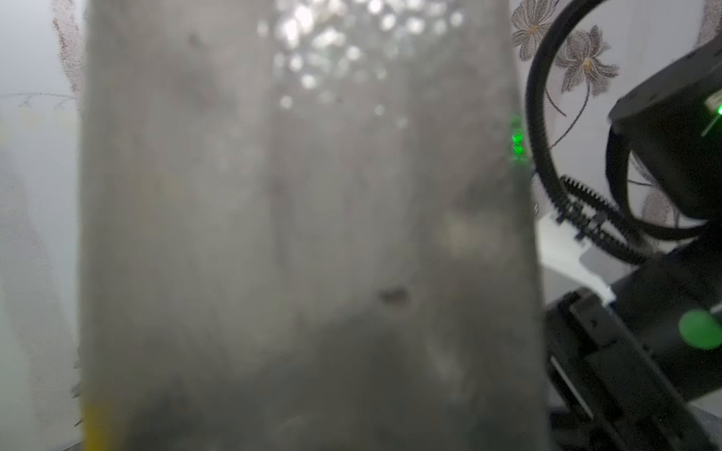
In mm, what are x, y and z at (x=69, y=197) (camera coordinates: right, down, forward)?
(-391, -35, 449)

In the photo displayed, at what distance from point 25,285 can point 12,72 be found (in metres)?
0.249

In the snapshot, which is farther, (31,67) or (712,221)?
(31,67)

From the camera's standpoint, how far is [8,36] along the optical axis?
374mm

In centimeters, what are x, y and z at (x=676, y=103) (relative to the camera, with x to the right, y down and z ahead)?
(12.5, -4.6, 15.3)

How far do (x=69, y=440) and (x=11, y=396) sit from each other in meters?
0.093

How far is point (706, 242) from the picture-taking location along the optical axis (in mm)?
178

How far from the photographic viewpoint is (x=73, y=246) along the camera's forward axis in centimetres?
46.3

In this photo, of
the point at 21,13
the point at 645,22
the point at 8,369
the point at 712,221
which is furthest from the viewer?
the point at 645,22

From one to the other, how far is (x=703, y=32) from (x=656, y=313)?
0.561 meters

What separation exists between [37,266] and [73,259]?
39 mm

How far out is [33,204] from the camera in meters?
0.424

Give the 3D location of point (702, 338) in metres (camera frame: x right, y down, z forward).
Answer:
(0.142, 0.043, 0.167)

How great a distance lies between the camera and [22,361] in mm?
452

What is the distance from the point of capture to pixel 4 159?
1.300 feet

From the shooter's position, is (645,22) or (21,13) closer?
(21,13)

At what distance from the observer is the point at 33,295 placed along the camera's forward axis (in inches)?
17.52

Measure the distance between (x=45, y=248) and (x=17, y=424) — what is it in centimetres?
22.6

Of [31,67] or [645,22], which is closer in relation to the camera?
[31,67]

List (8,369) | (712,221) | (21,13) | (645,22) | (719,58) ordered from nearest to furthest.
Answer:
(719,58)
(712,221)
(21,13)
(8,369)
(645,22)

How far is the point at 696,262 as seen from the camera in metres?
0.177

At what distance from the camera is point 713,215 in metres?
0.164
